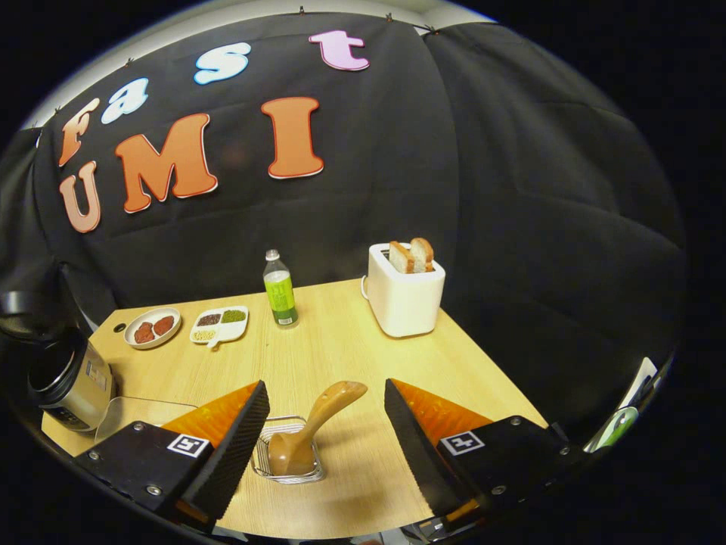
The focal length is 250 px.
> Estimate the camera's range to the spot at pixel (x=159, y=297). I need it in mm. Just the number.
657
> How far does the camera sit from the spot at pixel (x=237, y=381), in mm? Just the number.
377
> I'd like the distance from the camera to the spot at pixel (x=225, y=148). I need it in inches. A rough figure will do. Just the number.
21
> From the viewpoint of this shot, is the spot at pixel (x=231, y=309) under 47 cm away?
no
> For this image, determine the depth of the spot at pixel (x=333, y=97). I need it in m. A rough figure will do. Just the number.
0.55
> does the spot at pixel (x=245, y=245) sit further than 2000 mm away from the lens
no
